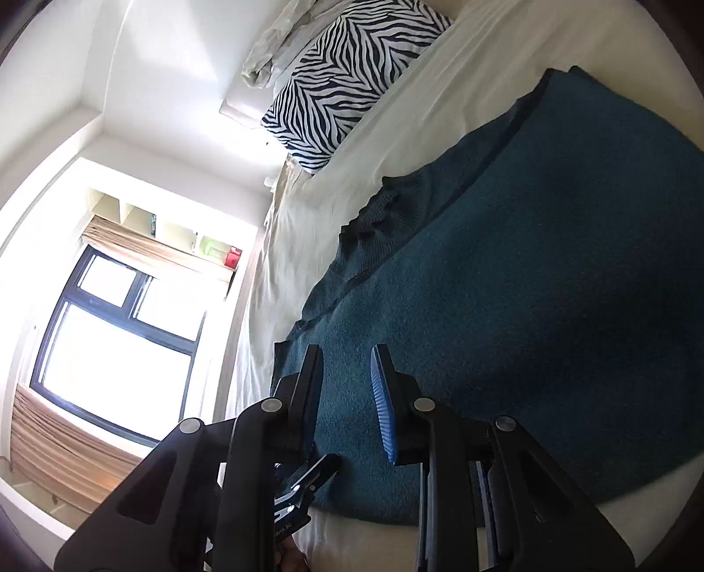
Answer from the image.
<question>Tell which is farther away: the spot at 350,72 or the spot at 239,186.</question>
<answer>The spot at 239,186.</answer>
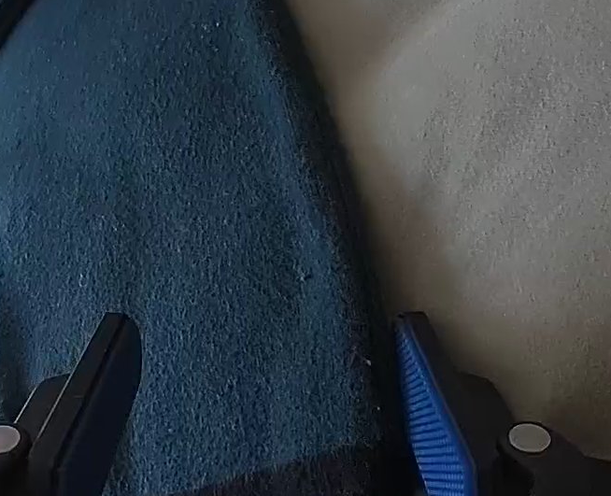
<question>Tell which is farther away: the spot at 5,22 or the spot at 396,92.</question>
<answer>The spot at 5,22.</answer>
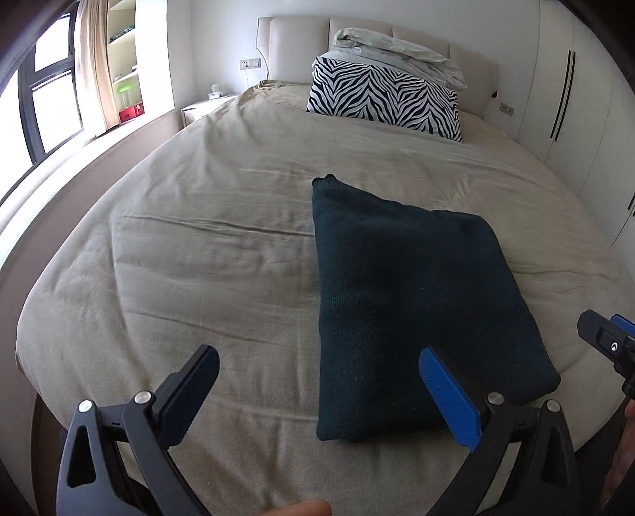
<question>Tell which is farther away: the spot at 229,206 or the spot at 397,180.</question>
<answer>The spot at 397,180.</answer>
